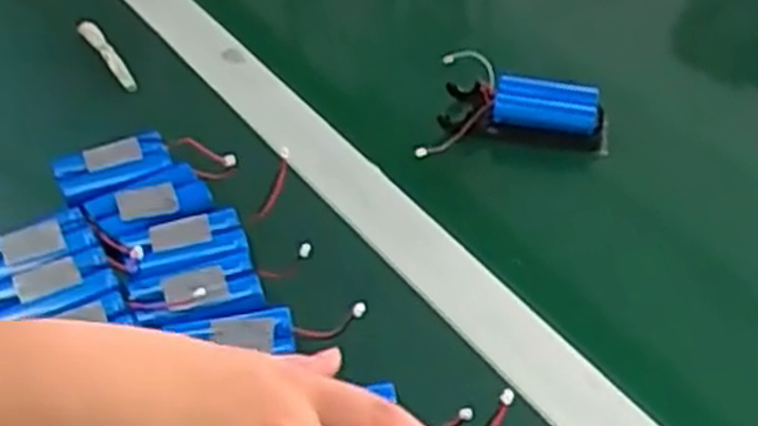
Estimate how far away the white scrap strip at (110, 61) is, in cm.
71.2
